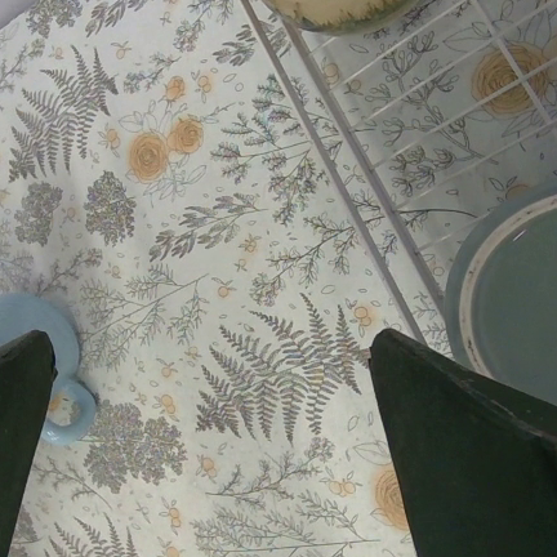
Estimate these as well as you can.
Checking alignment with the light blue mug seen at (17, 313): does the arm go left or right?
Left
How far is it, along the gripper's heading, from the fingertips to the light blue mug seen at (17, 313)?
184 mm
